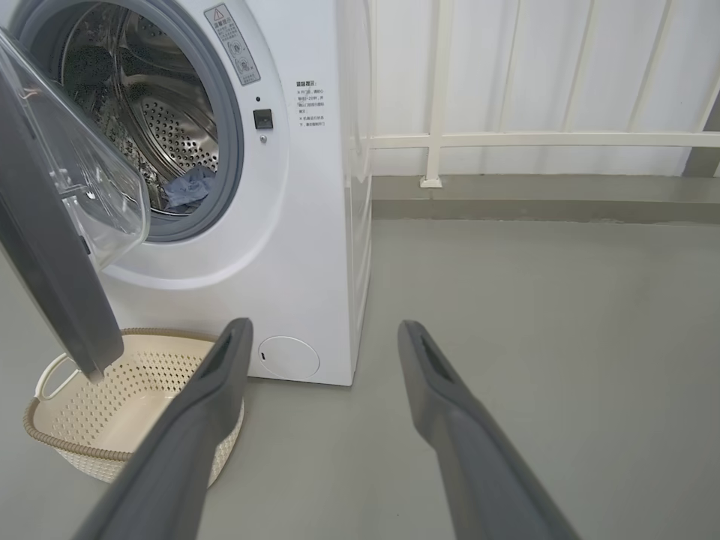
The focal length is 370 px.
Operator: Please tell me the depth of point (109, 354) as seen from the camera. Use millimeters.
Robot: I'd say 263 millimeters.
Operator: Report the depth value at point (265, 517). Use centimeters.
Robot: Around 45.1 centimeters.
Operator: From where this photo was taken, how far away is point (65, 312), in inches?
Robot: It's 8.7 inches away.
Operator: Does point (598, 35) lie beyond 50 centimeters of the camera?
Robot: Yes
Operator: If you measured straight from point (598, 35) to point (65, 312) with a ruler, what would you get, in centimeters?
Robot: About 135.2 centimeters, straight-line.
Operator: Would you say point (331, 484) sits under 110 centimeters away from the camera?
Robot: Yes
